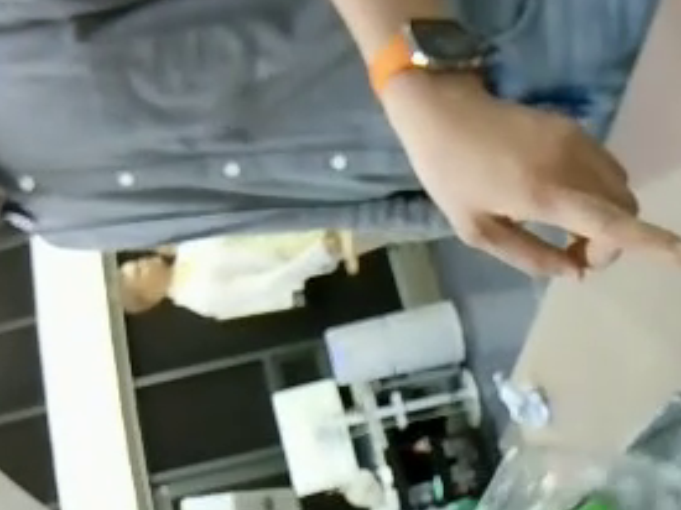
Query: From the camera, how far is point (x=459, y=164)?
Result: Looks like 50.9cm.
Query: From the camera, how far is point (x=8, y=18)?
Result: Looks like 69.8cm.
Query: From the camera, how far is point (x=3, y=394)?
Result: Looks like 682.7cm.
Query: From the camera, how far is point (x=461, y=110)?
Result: Looks like 51.6cm.
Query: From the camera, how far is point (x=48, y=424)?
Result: Looks like 674.9cm.
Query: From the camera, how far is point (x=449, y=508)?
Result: Looks like 531.7cm.
